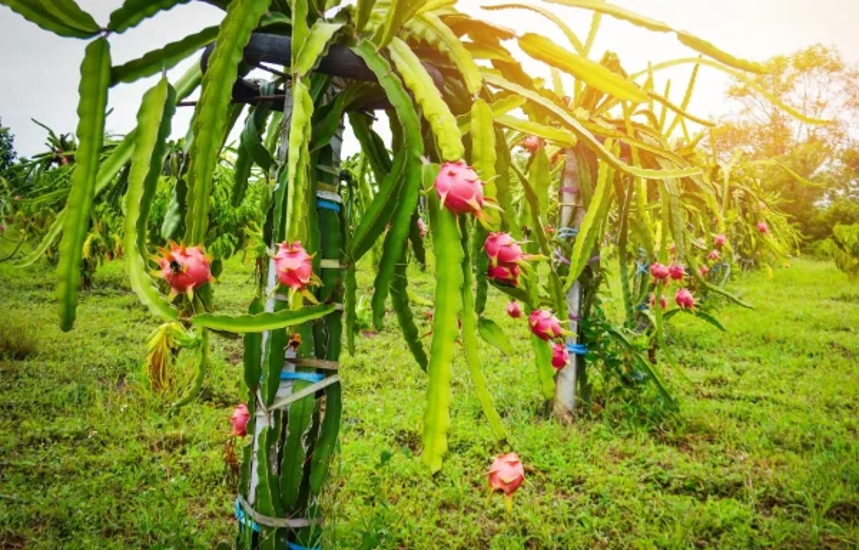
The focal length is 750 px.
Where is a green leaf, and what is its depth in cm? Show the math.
Location: (83, 174)
Endpoints: (63, 328), (100, 39)
Span in pixels = √((100 − 63)² + (328 − 39)²) = 291 px
Real span ≈ 57.6 cm
Distance from the camera = focal length × real span / span in pixels = 750 × 57.6 / 291 = 148.5 cm
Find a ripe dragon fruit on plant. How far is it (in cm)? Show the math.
Location: (185, 268)
Endpoints: (155, 258), (211, 280)
Span in pixels = √((211 − 155)² + (280 − 258)²) = 60 px
Real span ≈ 10.8 cm
Distance from the camera = focal length × real span / span in pixels = 750 × 10.8 / 60 = 135.0 cm
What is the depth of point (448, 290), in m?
1.462
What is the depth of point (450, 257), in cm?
144.2
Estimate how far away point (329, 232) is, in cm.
179.3
